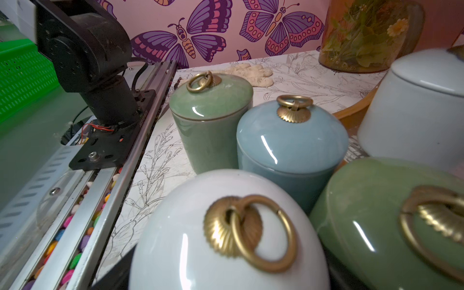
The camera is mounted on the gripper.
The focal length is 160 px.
Along the hand's own axes, what displacement gets it to the green canister at x=210, y=102?
A) left by 1.6 cm / down by 5.6 cm / forward by 7.0 cm
B) left by 1.6 cm / up by 5.6 cm / forward by 7.0 cm
=> B)
Teleop check — nudging the hand 6 cm forward, would it still be short of the light blue canister at x=292, y=139?
A) No
B) Yes
=> A)
lateral offset of the light blue canister at x=292, y=139 from the gripper fingers?
A) left by 3.8 cm
B) right by 3.8 cm
=> B)
How big is the gap between the gripper tips and the white canister at x=191, y=249?
A) 14.2 cm
B) 8.2 cm
C) 4.8 cm
=> C)
